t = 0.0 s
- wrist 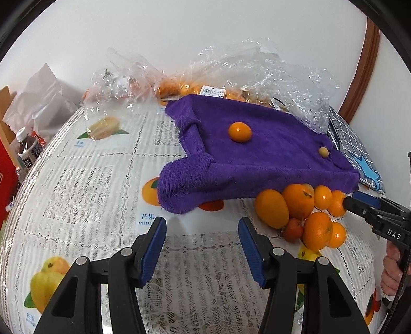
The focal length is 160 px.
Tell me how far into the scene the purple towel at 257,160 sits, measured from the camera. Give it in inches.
Roughly 8.8 inches.
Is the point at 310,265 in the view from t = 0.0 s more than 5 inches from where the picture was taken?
No.
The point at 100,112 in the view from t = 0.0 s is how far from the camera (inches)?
Somewhere near 8.7 inches.
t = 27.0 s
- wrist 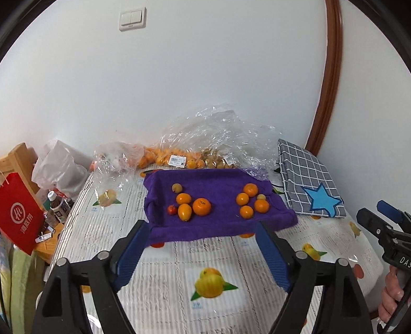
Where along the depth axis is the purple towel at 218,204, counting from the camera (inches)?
Maybe 16.1 inches.
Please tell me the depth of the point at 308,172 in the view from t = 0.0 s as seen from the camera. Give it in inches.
6.9 inches.
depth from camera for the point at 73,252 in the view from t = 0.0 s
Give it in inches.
Depth: 3.5 inches.
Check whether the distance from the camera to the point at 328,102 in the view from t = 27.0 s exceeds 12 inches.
Yes.
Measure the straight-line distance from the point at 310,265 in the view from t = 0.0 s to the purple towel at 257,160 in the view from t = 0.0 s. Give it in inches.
I'd say 6.9 inches.
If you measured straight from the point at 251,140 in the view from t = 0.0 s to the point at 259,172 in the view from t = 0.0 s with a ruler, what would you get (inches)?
I'd say 4.6 inches.
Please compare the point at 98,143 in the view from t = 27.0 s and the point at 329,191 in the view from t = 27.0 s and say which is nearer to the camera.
The point at 329,191 in the view from t = 27.0 s, by the look of it.
